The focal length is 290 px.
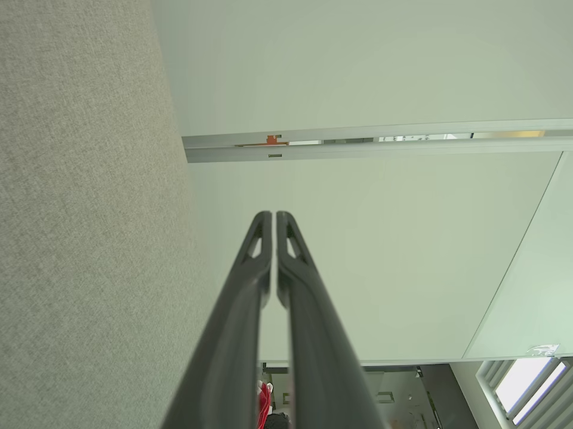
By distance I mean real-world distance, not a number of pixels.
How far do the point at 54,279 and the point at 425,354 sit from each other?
1355mm

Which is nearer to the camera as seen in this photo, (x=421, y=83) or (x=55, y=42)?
(x=55, y=42)

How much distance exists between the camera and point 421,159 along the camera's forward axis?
0.758 meters

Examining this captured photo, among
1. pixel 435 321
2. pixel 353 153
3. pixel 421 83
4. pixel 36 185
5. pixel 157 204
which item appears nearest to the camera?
pixel 36 185

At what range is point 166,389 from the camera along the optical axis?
31.9 centimetres

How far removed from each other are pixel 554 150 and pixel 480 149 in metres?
0.182

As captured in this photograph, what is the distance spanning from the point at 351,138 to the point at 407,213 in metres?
0.284

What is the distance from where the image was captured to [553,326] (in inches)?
44.23

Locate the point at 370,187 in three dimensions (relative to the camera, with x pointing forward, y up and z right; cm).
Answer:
(80.0, 7.4, 22.6)

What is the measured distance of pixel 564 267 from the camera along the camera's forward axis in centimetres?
96.4

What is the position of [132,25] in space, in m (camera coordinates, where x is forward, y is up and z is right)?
(0.267, 0.187, -0.151)

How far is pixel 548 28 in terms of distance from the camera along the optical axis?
1.943 feet

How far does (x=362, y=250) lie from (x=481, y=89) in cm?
50.9

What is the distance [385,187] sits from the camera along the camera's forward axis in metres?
0.802

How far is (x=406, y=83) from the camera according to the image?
2.154 feet

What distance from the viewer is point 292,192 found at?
808 millimetres

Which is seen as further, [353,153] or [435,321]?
[435,321]

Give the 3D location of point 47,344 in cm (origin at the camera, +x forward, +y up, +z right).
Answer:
(16.5, -8.0, -14.6)

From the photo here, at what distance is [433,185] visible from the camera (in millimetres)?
798

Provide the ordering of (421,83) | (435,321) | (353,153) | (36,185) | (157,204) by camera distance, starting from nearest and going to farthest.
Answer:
(36,185) < (157,204) < (421,83) < (353,153) < (435,321)

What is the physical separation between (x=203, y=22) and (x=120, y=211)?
0.530 m

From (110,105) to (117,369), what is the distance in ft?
0.724
